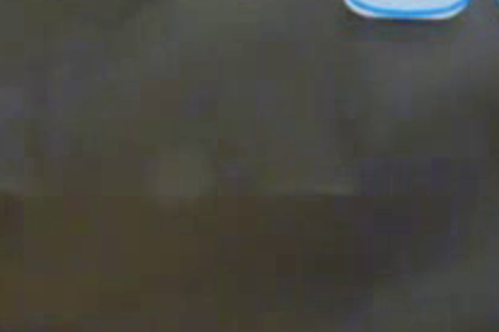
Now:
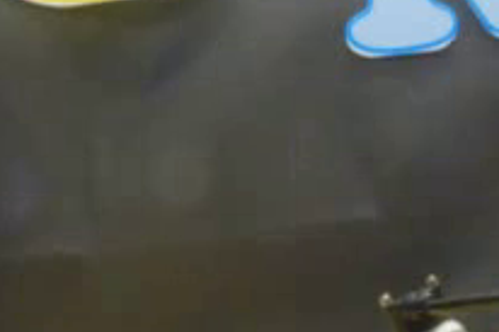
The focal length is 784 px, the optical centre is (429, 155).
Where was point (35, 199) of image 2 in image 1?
out of view
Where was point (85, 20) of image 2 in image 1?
out of view
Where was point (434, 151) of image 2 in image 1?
[421, 130]
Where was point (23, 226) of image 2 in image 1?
out of view
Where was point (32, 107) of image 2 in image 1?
out of view
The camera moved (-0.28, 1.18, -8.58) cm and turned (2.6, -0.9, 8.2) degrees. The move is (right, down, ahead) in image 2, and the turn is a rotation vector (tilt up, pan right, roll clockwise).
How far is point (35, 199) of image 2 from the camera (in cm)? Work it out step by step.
Match in image 1: out of view, so can't triangulate
Estimated depth ≈ 77.2 cm
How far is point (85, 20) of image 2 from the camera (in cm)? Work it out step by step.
Match in image 1: out of view, so can't triangulate
Estimated depth ≈ 78.4 cm
